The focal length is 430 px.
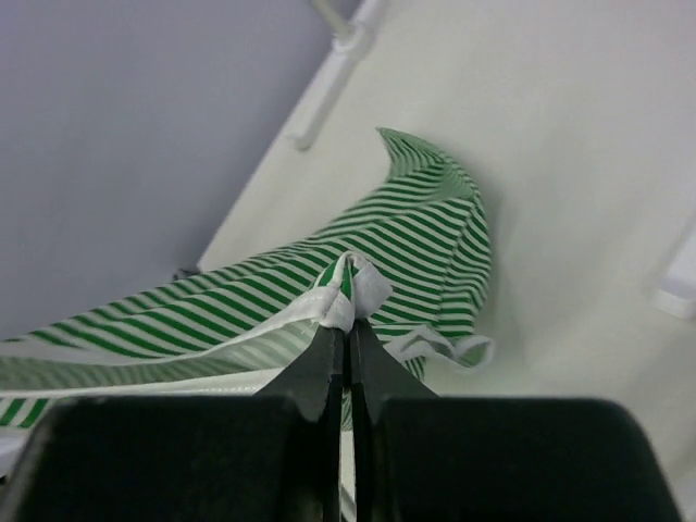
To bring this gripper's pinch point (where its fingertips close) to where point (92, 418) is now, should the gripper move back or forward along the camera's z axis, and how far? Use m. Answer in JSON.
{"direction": "back", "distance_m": 0.116}

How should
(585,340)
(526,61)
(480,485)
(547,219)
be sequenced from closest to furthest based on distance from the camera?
(480,485)
(585,340)
(547,219)
(526,61)

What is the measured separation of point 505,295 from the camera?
0.38m

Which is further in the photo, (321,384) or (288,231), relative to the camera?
(288,231)

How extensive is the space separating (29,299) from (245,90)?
18.57 inches

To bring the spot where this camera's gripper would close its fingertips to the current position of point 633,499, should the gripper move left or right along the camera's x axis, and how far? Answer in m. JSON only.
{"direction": "right", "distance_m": 0.021}

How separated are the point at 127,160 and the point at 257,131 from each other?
0.21 meters

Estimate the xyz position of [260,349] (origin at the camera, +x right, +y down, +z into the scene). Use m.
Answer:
(-0.041, 0.038, 0.191)

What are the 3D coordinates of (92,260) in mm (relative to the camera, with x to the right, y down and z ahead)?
(-419, -9, 683)

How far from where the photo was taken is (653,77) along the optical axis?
35.5 cm

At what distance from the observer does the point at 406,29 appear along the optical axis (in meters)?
0.59

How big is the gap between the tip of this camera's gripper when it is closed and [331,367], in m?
0.05

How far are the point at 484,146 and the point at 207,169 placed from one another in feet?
1.55

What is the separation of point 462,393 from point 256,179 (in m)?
0.49

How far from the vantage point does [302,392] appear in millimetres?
80

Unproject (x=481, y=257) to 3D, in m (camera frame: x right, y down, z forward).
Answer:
(0.116, -0.008, 0.383)

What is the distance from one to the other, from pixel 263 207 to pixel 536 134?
41.1 centimetres

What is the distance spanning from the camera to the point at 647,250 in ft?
1.04

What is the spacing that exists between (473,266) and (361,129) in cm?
28.8

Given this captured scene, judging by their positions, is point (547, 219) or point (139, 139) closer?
point (547, 219)

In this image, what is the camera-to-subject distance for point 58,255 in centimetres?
64.9

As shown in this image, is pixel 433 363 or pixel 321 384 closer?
pixel 321 384

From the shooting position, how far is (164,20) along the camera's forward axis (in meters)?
0.58

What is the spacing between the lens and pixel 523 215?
38.8cm

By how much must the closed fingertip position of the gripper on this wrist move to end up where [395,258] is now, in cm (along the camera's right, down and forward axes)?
(3.7, -2.6, 20.1)

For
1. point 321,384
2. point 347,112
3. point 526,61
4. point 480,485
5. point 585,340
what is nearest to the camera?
point 480,485

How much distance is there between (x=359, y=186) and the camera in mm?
542
